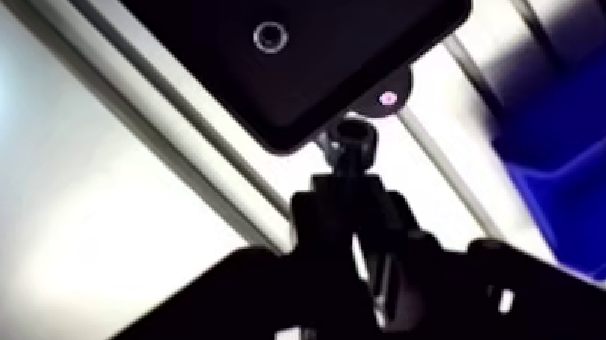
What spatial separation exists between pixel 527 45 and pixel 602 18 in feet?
0.189

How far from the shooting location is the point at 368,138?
0.557ft

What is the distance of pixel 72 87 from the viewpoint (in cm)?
32.4

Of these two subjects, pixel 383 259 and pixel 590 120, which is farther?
pixel 590 120

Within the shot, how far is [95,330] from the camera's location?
0.422m

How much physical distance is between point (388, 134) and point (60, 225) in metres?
0.230

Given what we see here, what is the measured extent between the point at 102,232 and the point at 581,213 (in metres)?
0.334

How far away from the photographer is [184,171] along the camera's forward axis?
36.0 cm

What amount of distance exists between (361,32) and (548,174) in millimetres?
131

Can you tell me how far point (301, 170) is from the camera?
1.209 feet

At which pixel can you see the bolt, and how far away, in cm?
(355, 141), 17.0 cm

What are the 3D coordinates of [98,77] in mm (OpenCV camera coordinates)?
(-125, -56, 332)

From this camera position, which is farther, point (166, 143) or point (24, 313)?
point (24, 313)

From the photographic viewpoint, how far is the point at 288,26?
0.314 metres

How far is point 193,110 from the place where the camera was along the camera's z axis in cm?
34.7

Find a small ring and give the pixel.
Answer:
(270, 35)

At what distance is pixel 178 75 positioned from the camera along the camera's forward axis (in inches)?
13.21

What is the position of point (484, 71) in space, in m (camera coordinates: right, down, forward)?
(0.113, -0.060, 0.339)

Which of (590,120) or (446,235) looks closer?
(590,120)
